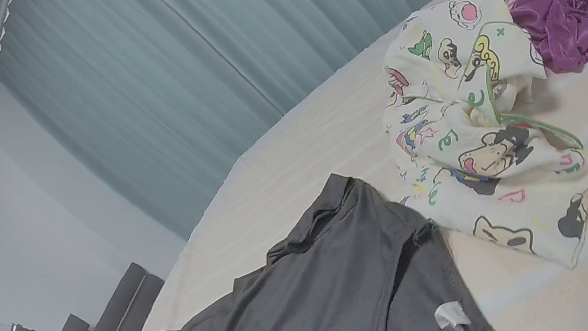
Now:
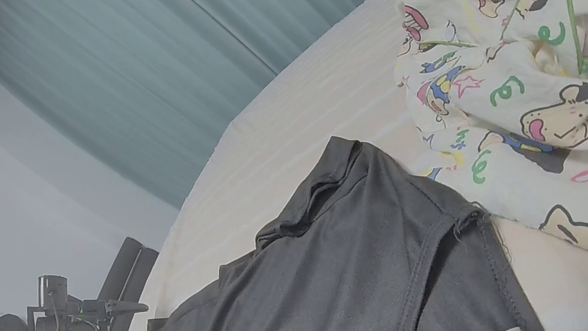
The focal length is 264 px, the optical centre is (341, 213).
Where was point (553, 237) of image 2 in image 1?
[483, 240]
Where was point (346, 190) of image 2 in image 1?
[342, 216]
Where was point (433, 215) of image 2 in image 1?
[400, 228]
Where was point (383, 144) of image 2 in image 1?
[371, 179]
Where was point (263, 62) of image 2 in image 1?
[270, 102]
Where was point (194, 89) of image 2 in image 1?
[205, 124]
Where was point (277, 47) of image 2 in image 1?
[284, 89]
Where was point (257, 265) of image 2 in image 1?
[267, 277]
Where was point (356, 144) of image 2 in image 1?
[350, 180]
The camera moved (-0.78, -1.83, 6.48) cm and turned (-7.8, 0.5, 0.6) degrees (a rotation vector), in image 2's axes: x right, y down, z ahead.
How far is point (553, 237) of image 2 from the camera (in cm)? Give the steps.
Match in image 1: (483, 240)
Lens distortion: too large to triangulate
Estimated depth ≈ 11.8 cm
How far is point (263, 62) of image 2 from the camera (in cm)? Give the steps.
Match in image 1: (270, 102)
Lens distortion: too large to triangulate
Estimated depth ≈ 140.1 cm
